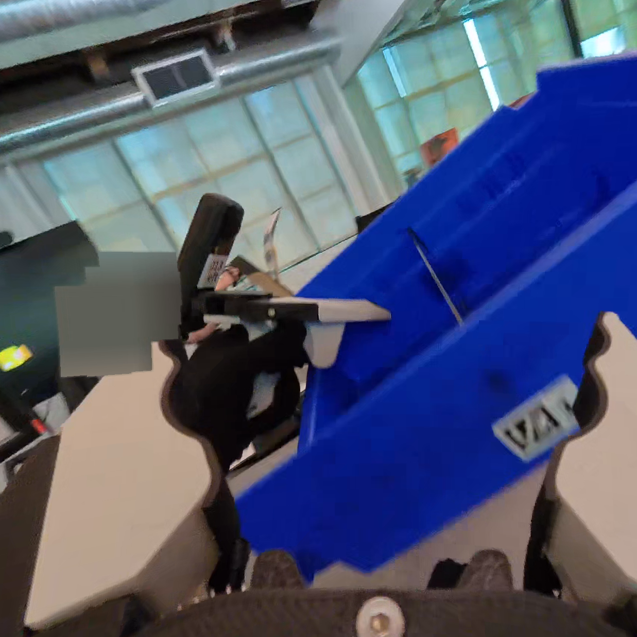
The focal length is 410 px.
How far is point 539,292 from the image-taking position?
137mm

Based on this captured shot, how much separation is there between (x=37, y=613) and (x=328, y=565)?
19.0 centimetres

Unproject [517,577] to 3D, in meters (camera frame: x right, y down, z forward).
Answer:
(0.160, 0.206, 0.297)

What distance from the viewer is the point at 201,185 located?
17.020 feet

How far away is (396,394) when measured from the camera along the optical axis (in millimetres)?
161

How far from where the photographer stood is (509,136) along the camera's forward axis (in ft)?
0.979

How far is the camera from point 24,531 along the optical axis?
7.0 cm

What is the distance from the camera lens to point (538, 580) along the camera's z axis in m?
0.272

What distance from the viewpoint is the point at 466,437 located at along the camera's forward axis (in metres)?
0.172

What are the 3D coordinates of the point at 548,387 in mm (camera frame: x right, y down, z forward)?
(97, 29, 157)

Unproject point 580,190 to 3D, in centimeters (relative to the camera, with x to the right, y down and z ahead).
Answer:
(20.5, -9.9, 29.6)

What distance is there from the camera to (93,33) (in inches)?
122.28

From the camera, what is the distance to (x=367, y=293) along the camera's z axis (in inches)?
13.95
